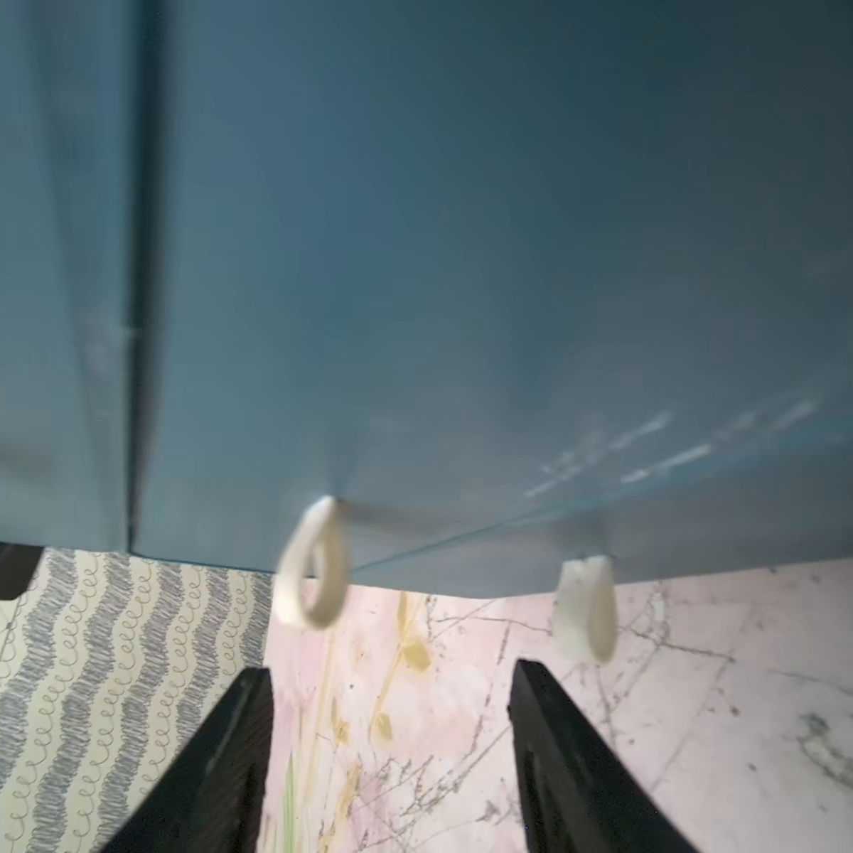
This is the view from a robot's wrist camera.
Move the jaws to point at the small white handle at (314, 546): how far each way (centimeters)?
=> 1.4 cm left; 2.6 cm up
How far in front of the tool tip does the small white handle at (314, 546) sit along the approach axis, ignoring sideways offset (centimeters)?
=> 0.9 cm
